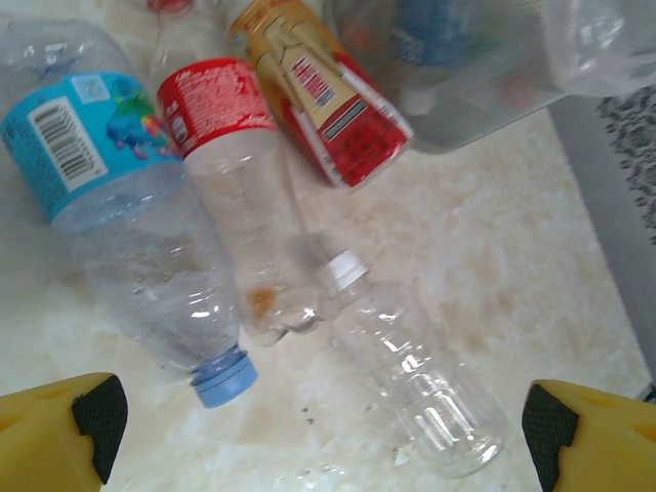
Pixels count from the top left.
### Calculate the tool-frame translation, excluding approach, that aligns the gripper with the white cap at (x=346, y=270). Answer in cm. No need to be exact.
1 centimeter to the right / 6 centimeters down

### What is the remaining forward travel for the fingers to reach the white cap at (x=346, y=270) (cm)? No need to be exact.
Around 16 centimeters

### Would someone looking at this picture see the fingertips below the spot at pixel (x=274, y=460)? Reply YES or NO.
NO

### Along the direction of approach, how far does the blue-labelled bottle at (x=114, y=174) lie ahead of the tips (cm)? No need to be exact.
Around 10 centimeters

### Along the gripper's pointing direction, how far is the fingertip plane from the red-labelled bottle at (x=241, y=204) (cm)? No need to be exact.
Around 20 centimeters

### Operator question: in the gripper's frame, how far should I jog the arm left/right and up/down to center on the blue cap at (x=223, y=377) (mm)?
49 millimeters to the left / 72 millimeters down

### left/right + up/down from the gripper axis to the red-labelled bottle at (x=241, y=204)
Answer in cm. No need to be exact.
6 centimeters to the left / 2 centimeters down

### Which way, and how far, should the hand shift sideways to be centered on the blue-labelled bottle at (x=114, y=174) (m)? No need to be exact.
0.09 meters to the left

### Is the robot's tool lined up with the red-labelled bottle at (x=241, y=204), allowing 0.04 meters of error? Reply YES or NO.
NO

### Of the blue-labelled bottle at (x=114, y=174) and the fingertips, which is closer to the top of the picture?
The blue-labelled bottle at (x=114, y=174)

